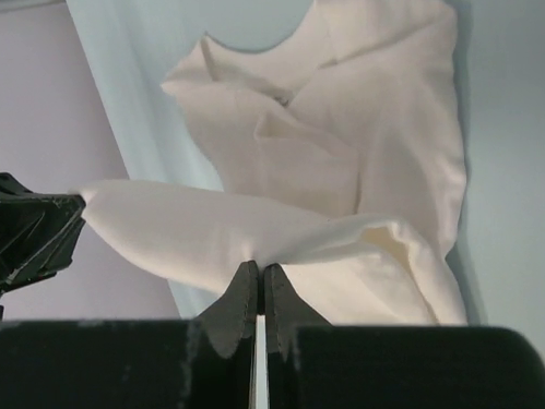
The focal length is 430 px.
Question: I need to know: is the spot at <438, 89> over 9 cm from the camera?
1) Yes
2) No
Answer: 1

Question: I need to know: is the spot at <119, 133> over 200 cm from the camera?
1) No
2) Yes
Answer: 1

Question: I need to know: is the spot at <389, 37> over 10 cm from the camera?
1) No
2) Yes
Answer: 2

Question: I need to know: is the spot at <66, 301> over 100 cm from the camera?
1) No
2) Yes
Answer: 1

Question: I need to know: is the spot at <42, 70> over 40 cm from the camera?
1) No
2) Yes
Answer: 2

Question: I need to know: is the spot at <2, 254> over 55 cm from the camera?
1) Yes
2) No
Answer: 2

